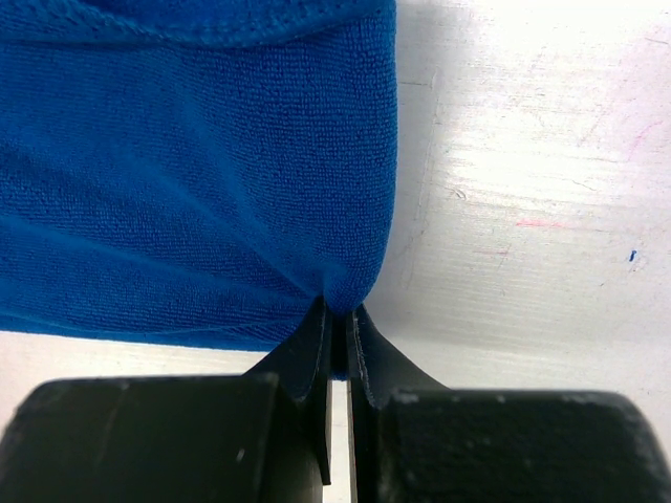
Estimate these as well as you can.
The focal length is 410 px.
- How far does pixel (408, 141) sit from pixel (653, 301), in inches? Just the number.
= 4.0
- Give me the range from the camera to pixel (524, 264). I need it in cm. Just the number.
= 14.0
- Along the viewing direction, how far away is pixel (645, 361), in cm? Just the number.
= 15.2
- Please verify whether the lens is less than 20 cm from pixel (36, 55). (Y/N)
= Y
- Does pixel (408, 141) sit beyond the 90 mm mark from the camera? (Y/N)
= Y
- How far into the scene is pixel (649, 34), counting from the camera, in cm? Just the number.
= 10.5
